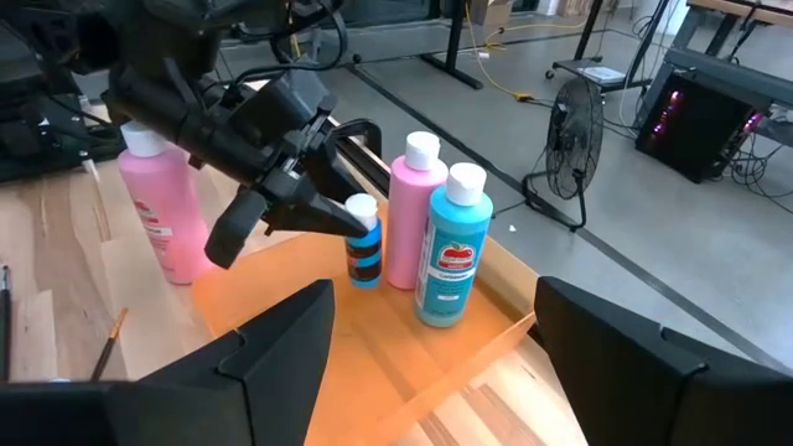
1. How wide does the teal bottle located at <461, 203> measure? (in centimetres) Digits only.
4.8
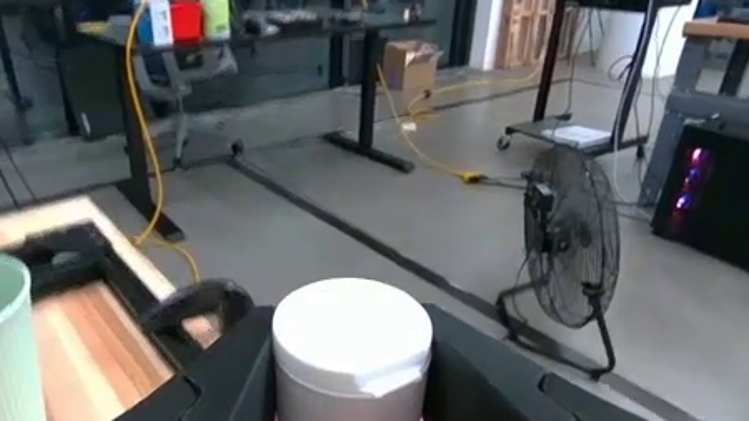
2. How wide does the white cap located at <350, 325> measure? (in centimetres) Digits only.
2.6
